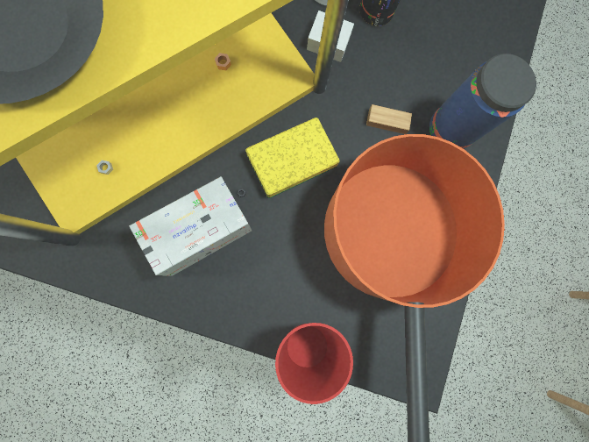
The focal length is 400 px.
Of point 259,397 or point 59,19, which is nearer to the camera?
point 59,19

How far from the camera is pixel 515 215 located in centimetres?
151.2

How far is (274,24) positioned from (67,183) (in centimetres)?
36.2

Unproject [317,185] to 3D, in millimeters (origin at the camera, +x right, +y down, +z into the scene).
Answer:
(34, -51, 565)

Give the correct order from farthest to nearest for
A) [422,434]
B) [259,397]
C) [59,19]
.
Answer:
[259,397]
[422,434]
[59,19]

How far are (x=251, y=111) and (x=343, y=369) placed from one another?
0.36 metres

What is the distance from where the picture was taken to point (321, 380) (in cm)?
47.4

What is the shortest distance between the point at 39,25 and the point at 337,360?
43.6cm

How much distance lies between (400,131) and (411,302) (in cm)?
26.3

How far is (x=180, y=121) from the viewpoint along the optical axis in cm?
55.3

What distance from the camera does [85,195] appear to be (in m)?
0.53

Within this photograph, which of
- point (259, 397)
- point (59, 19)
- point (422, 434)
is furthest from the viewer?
point (259, 397)

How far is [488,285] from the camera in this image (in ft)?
4.82

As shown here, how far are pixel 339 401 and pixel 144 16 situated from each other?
1357mm

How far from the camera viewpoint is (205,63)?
1.859ft

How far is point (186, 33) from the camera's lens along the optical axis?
0.33 metres

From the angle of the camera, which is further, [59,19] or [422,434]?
[422,434]

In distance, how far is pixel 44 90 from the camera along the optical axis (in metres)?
0.30

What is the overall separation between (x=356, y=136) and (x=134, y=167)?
31.1 cm

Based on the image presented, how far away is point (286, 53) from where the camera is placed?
0.57 metres

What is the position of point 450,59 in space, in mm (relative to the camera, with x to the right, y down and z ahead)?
(240, -249, 601)

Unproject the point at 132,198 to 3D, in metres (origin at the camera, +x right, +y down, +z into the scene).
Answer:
(-0.216, -0.030, 0.542)
